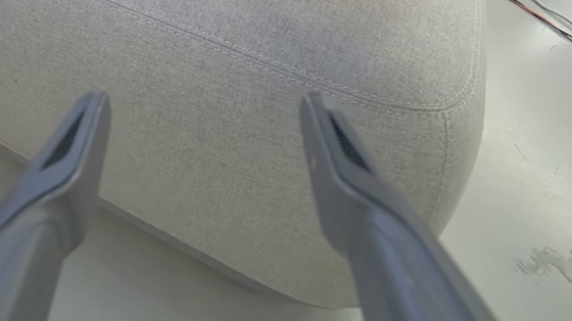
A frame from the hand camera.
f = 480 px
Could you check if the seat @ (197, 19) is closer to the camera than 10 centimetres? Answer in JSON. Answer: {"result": false}
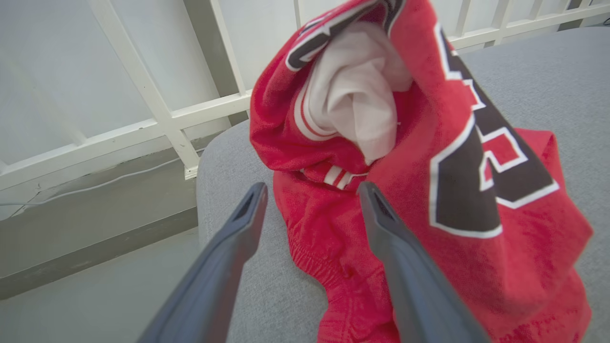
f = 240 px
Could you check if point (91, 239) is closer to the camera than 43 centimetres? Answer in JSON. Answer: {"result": false}
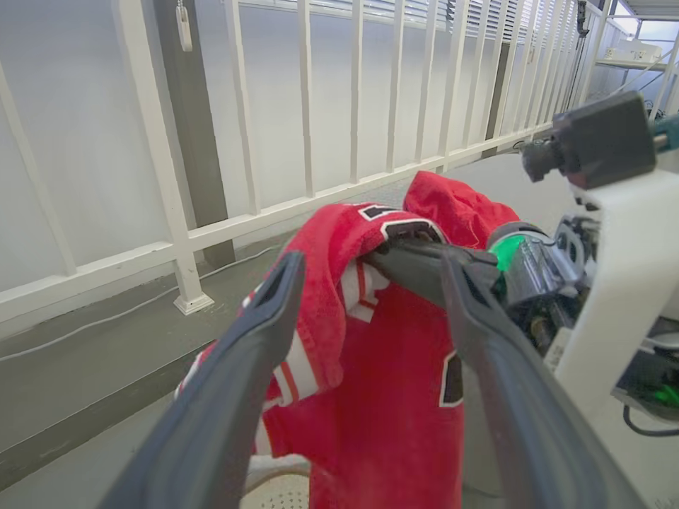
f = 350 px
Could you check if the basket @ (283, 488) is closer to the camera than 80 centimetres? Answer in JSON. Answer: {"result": true}
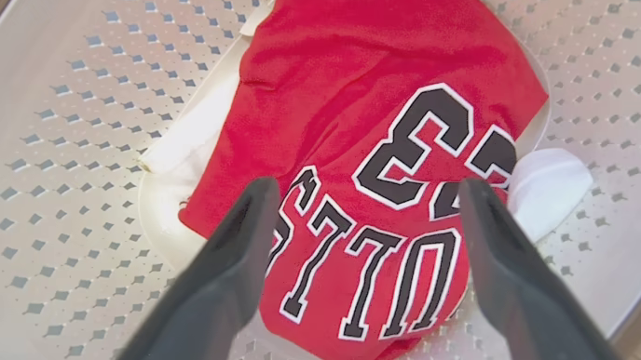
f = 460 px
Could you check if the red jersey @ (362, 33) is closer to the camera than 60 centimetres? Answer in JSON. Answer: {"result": true}
